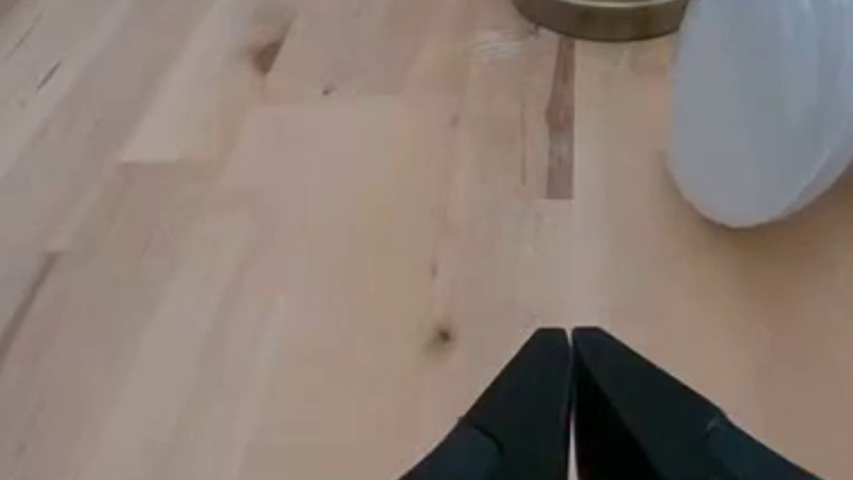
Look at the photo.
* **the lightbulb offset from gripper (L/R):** 71 millimetres right.
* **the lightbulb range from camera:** 202 millimetres.
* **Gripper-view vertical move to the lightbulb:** Up.
